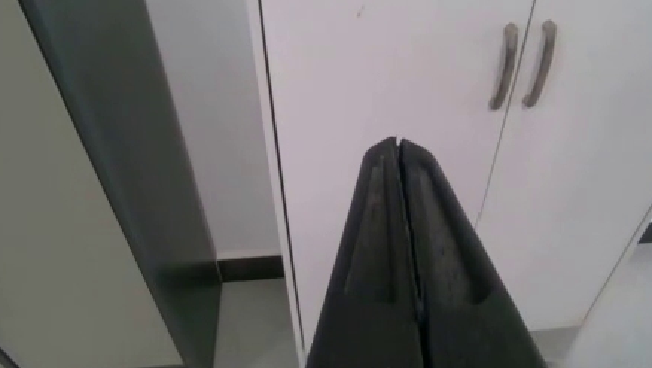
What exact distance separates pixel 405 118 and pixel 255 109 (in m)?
0.368

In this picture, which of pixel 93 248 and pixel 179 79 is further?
pixel 179 79

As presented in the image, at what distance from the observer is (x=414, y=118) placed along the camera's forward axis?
0.526 metres

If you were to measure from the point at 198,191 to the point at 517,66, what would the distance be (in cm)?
64.7

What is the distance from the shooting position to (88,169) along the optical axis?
21.33 inches

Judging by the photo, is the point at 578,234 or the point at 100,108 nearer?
the point at 100,108

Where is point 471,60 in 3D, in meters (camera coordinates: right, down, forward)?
(0.149, -0.127, 0.485)

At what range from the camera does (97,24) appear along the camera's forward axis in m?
0.543

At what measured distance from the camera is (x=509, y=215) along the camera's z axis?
2.145 ft

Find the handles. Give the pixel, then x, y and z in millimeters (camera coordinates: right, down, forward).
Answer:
(506, 63), at (188, -125, 486)

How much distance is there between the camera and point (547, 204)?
0.646 metres

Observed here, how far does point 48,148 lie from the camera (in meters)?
0.519

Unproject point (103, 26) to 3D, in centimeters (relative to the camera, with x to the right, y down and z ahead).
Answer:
(-24.8, -17.7, 55.6)

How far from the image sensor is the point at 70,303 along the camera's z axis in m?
0.692

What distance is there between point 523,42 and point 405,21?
129 millimetres

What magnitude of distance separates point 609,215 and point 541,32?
1.127 feet

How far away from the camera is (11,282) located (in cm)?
65.5
